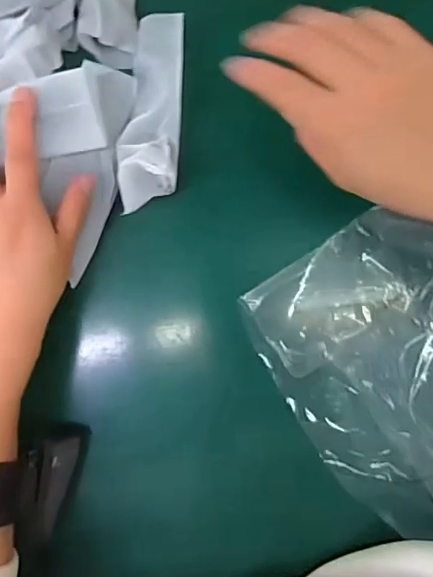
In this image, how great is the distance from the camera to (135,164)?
31.0 cm

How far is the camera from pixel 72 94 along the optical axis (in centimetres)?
28.6

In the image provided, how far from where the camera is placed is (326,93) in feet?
0.80

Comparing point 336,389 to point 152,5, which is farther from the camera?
point 152,5

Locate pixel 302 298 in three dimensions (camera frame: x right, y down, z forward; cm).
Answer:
(6.2, 0.6, 35.1)

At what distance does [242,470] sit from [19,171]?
302 mm

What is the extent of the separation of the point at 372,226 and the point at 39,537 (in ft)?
1.04

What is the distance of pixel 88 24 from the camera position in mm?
308

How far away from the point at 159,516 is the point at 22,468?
14.5 cm

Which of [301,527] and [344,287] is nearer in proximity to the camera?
[344,287]

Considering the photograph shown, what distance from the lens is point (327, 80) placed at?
241 millimetres

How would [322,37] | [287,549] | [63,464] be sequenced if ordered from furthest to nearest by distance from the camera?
[287,549] → [63,464] → [322,37]

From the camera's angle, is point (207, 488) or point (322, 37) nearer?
point (322, 37)

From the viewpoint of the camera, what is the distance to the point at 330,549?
389 millimetres

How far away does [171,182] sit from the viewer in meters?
0.33

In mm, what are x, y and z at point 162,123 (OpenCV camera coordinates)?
(-38, -117, 321)

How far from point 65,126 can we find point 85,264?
0.339 ft

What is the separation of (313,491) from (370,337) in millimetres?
141

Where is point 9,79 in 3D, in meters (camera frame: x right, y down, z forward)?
(-0.141, -0.142, 0.299)

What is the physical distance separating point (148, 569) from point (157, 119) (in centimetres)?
34.8

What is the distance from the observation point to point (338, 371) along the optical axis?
0.36m

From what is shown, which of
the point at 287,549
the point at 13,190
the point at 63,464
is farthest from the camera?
the point at 287,549

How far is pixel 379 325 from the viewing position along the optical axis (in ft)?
1.16
